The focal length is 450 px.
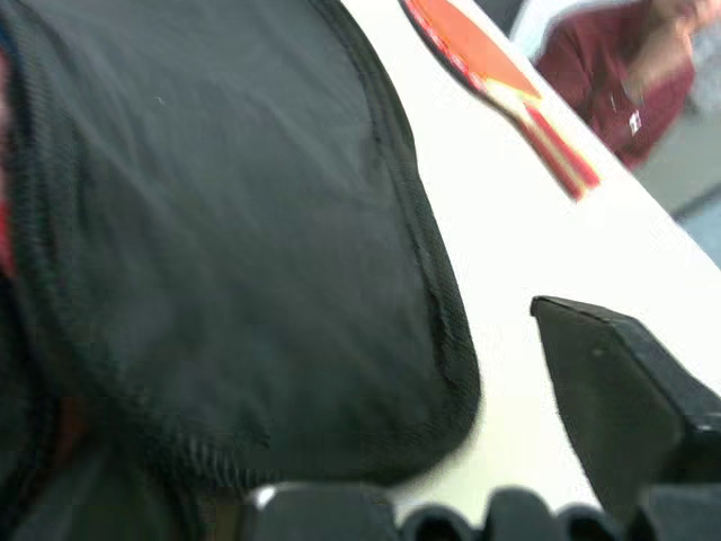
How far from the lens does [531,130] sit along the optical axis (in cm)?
38.8

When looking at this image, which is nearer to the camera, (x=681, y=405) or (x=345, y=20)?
(x=681, y=405)

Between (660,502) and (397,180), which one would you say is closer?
(660,502)

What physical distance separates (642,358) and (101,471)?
0.098 meters

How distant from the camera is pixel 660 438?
0.065m

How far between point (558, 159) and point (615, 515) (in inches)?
13.82

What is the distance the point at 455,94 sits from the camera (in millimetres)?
365

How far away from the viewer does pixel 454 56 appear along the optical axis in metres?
0.388

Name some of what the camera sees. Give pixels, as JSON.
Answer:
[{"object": "black fabric", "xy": [227, 227]}]

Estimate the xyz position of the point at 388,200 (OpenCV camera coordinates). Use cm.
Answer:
(1.1, -3.4, 21.5)

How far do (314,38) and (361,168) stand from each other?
0.118 metres

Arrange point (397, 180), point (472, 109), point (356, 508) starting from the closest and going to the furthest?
point (356, 508) < point (397, 180) < point (472, 109)

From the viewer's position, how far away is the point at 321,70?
263mm

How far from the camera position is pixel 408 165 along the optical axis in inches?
9.61

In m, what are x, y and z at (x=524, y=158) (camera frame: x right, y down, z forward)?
(0.128, -0.090, 0.357)

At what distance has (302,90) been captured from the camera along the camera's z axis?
9.32 inches

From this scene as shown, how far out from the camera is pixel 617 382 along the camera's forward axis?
7.4 centimetres
